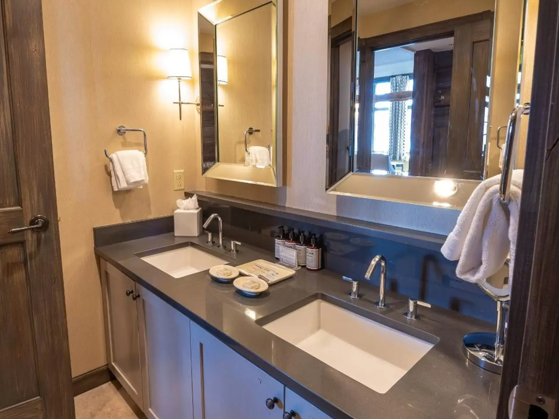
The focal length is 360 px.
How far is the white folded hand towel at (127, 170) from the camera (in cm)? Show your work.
Edge pixels: (125, 149), (131, 189)
Real size ~ 21.2 cm
Size in pixels = sqrt((131 - 125)**2 + (189 - 149)**2) = 40 px
Distance from the camera = focal length * real size / size in pixels = 360 * 21.2 / 40 = 190.8 cm
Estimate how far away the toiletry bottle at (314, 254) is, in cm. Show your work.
Edge pixels: (313, 233), (313, 270)
Real size ~ 15.5 cm
Size in pixels = 270 - 233 = 37 px
Distance from the camera = focal length * real size / size in pixels = 360 * 15.5 / 37 = 150.8 cm
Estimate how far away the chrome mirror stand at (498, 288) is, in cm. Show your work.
Edge pixels: (507, 258), (494, 373)
Real size ~ 29.9 cm
Size in pixels = sqrt((507 - 494)**2 + (373 - 258)**2) = 116 px
Distance from the camera = focal length * real size / size in pixels = 360 * 29.9 / 116 = 92.8 cm
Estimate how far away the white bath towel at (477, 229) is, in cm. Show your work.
Edge pixels: (491, 176), (480, 285)
Real size ~ 25.9 cm
Size in pixels = sqrt((491 - 480)**2 + (285 - 176)**2) = 110 px
Distance from the camera = focal length * real size / size in pixels = 360 * 25.9 / 110 = 84.8 cm
